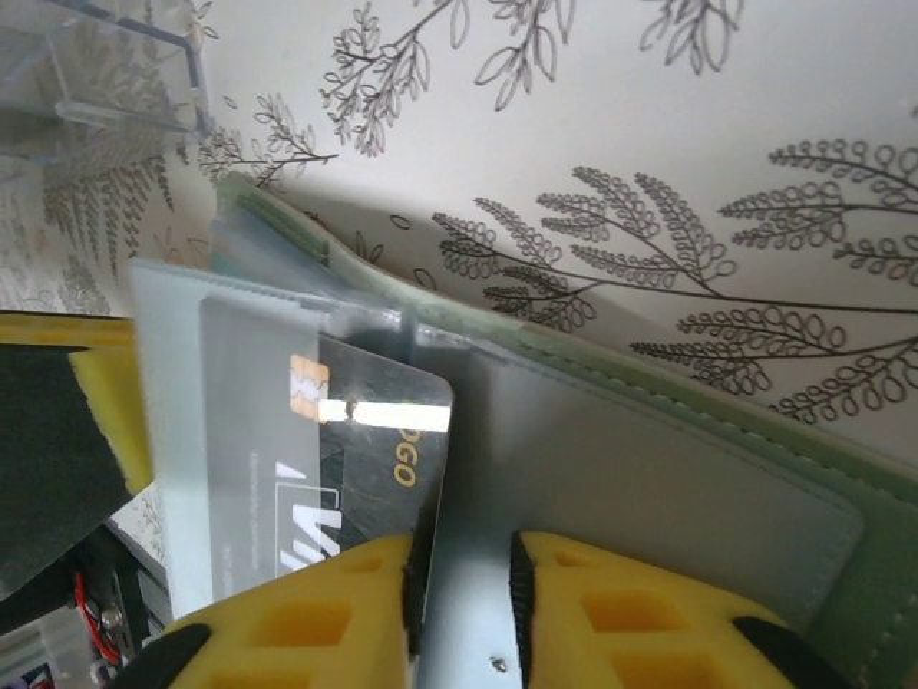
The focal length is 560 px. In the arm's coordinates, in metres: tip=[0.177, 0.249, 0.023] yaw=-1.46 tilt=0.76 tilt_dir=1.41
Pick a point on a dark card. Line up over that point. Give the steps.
Dark card: at (309, 432)
Spot straight below the gripper: (488, 544)
Error right in the image ≈ -0.027 m
Error up in the image ≈ 0.019 m
Image right, in the arm's axes = (cos(yaw), sin(yaw)) = (cos(-1.46), sin(-1.46)) = (0.111, -0.994)
Image up, in the arm's axes = (-sin(yaw), cos(yaw)) = (0.994, 0.111)
Move = error right × image right + error up × image up = -0.027 × (0.111, -0.994) + 0.019 × (0.994, 0.111) = (0.016, 0.029) m
Goal = tip + move = (0.177, 0.249) + (0.016, 0.029) = (0.193, 0.278) m
Length of the move = √(0.016² + 0.029²) = 0.033 m
Lined up already (within 0.02 m)? 0.033 ≥ 0.02, so no
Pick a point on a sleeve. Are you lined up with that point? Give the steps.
Sleeve: at (174, 373)
Spot straight below the gripper: (488, 544)
Error right in the image ≈ -0.063 m
Error up in the image ≈ 0.025 m
Image right, in the arm's axes = (cos(yaw), sin(yaw)) = (cos(-1.46), sin(-1.46)) = (0.111, -0.994)
Image up, in the arm's axes = (-sin(yaw), cos(yaw)) = (0.994, 0.111)
Move = error right × image right + error up × image up = -0.063 × (0.111, -0.994) + 0.025 × (0.994, 0.111) = (0.018, 0.065) m
Goal = tip + move = (0.177, 0.249) + (0.018, 0.065) = (0.195, 0.314) m
Length of the move = √(0.018² + 0.065²) = 0.067 m
Lined up (within 0.02 m)? 0.067 ≥ 0.02, so no
